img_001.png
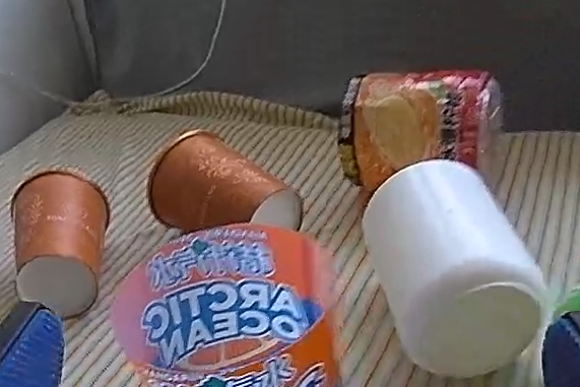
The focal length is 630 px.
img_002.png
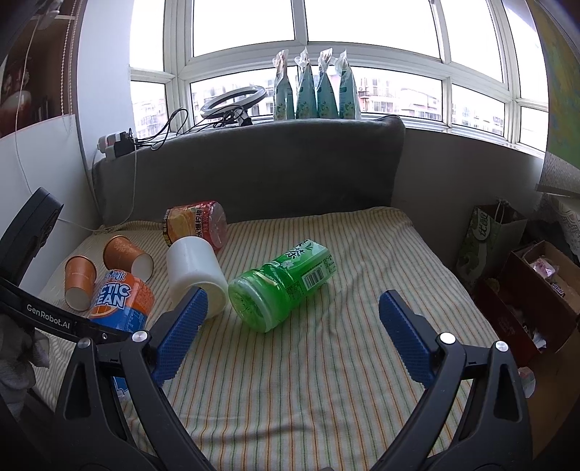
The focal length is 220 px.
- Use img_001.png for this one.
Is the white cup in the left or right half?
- right
